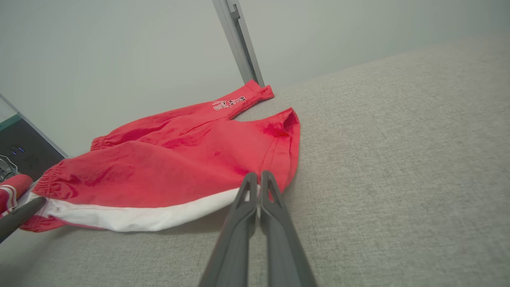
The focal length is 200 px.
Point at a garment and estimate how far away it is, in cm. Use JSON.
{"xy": [158, 174], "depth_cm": 18.8}
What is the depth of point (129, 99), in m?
0.75
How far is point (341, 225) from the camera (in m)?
0.12
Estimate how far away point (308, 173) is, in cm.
16.1
